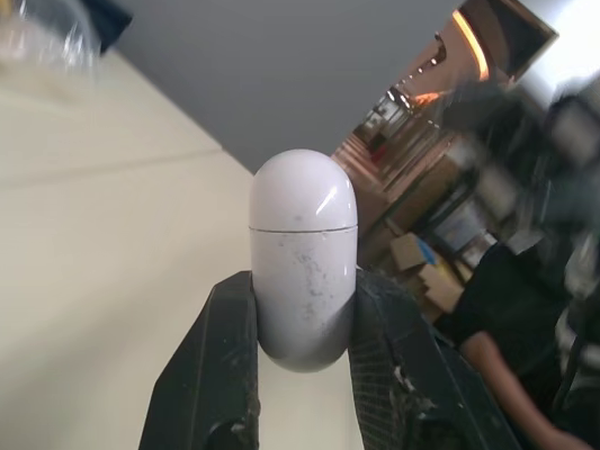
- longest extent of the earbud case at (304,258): 4 centimeters
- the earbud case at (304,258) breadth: 2 centimeters
